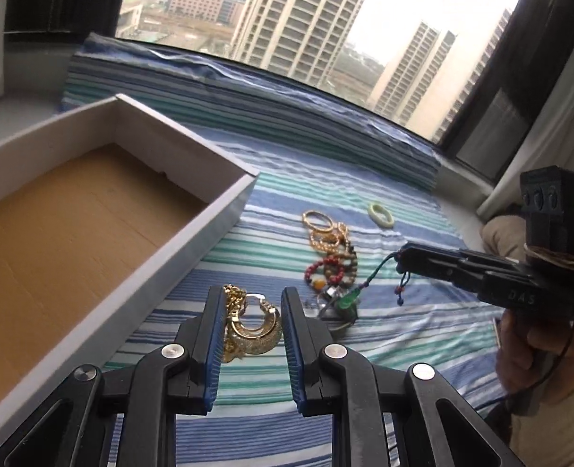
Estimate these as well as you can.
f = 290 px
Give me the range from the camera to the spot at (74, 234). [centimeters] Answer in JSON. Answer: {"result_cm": 32.4}
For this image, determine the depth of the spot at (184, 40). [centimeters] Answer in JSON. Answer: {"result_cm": 65.1}
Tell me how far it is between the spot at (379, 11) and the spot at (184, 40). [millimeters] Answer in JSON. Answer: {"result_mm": 604}
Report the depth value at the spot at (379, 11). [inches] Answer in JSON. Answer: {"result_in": 26.9}
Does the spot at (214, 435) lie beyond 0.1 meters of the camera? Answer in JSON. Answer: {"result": true}
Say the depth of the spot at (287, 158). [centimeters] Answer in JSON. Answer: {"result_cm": 70.2}
